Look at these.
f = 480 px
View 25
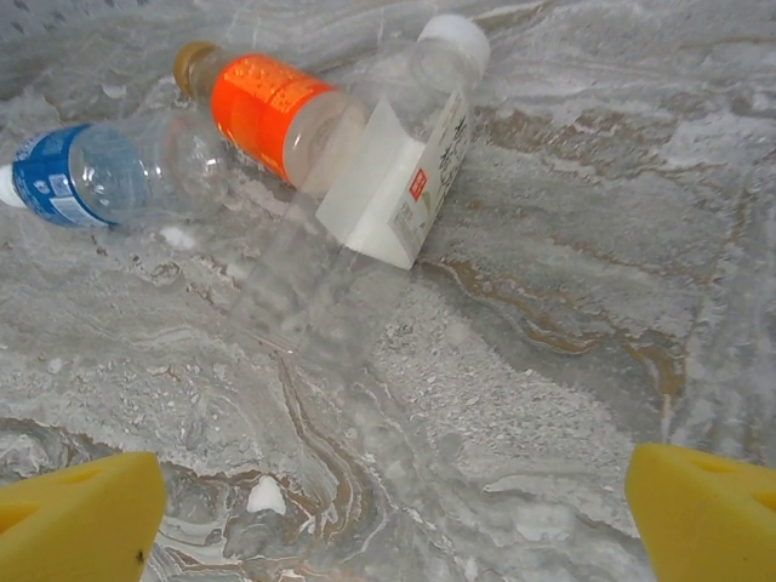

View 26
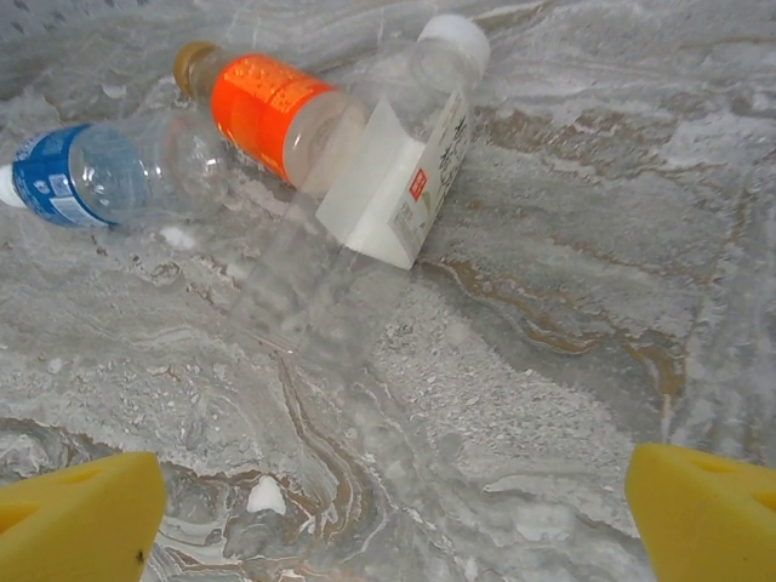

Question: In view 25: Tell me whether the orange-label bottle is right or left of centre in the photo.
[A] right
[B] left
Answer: B

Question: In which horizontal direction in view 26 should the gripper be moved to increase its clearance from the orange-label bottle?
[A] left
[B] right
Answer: B

